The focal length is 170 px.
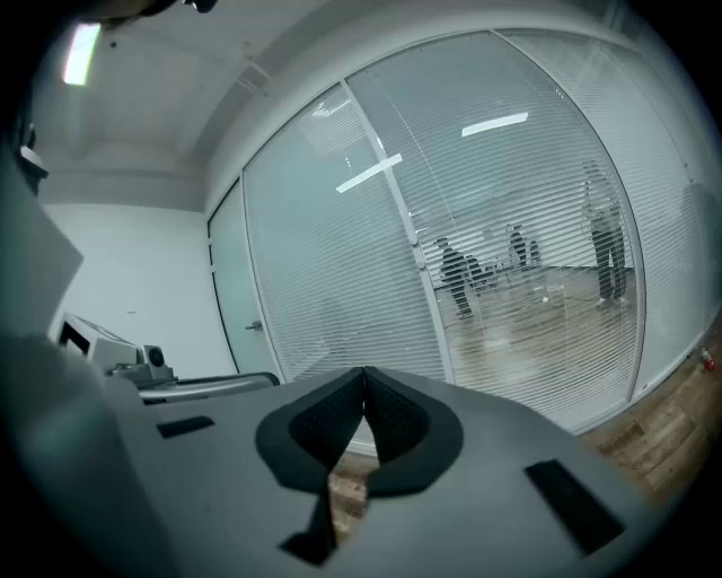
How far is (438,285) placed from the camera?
68.9 centimetres

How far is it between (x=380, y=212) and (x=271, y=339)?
118.6 centimetres

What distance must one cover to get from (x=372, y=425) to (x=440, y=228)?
741 millimetres

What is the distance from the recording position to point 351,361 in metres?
0.91

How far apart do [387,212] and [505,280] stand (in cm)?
59.2

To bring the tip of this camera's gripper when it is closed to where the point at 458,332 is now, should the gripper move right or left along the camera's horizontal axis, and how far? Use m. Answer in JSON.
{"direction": "right", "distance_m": 0.423}

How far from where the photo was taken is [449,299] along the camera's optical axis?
67.2 cm

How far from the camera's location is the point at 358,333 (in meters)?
0.87

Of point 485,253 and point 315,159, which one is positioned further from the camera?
point 315,159

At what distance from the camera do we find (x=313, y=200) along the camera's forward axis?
930mm

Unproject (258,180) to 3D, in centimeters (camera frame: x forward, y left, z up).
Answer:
(116.4, 86.4, 89.7)

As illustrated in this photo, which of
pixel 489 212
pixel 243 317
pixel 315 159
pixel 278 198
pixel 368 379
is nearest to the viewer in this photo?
pixel 368 379

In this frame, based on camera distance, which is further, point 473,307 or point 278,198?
point 278,198

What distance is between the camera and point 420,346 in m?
0.74

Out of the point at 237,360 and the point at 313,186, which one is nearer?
the point at 313,186

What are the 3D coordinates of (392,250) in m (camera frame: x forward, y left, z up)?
(0.762, -0.138, 0.169)

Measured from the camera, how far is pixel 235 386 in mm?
80

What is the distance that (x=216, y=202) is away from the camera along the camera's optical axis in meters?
1.53

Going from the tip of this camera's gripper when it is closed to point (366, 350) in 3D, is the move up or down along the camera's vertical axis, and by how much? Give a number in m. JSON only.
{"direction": "down", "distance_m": 0.281}

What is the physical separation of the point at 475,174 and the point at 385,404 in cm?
88.0

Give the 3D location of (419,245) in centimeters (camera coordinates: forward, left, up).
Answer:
(70.4, -24.7, 17.9)

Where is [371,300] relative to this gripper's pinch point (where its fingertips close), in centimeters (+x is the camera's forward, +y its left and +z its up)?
(71.9, -5.5, -1.5)

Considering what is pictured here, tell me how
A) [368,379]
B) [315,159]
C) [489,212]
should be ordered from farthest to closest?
[315,159] → [489,212] → [368,379]

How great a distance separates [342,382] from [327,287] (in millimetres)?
869

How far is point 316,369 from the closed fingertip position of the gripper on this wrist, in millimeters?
1083

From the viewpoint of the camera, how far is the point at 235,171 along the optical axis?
1.32m

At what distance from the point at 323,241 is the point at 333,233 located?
0.08 metres
